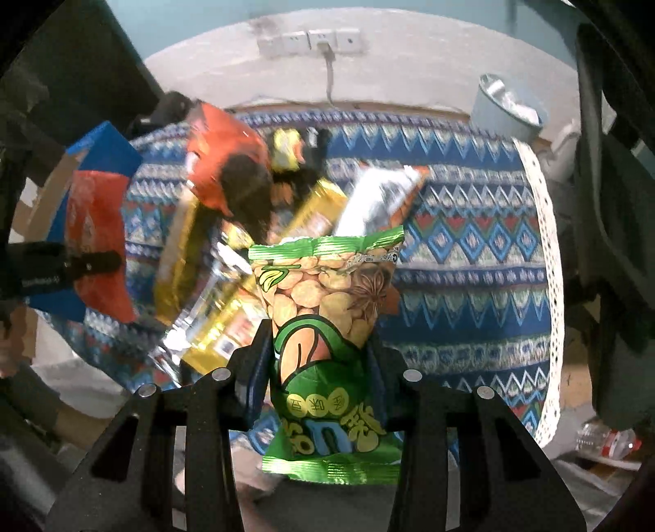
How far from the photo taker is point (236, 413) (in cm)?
6.4

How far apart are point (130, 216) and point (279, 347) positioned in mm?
340

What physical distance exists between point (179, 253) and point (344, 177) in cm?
20.4

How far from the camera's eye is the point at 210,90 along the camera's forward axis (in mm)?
767

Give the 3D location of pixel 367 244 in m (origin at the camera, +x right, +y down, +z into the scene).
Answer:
(0.021, -0.009, 0.106)

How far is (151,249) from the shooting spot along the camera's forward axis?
10.95 inches

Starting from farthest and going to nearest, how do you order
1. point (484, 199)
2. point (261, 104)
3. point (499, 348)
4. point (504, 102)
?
1. point (261, 104)
2. point (504, 102)
3. point (484, 199)
4. point (499, 348)

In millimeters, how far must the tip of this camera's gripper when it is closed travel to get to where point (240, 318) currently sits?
96

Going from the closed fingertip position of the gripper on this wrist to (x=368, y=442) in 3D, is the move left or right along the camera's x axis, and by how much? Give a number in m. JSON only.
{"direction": "right", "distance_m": 0.019}

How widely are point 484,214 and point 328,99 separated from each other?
797mm

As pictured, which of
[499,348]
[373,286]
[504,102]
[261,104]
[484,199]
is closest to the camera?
[373,286]

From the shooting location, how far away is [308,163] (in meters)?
0.26

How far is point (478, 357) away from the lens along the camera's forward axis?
0.633 feet

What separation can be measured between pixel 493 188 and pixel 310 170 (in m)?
0.22

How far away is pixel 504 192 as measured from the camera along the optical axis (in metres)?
0.23

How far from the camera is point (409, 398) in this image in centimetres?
6.8

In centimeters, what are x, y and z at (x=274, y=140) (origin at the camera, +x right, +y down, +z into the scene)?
(-5.0, -14.8, 27.0)

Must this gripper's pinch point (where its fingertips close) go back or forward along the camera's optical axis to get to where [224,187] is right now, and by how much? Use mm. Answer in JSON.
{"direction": "forward", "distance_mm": 48}

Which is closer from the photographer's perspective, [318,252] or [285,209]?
[318,252]

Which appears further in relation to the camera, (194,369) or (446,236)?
(446,236)

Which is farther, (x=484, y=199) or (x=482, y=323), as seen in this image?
(x=484, y=199)

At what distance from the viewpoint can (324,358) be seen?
90mm

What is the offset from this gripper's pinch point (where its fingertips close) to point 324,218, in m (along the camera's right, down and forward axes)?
(0.005, -0.080, 0.104)

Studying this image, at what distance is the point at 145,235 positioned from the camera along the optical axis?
0.931ft

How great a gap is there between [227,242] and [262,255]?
0.15m

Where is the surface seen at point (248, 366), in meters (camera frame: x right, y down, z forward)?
(-0.024, 0.035, 0.081)

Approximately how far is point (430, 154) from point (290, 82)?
0.74 meters
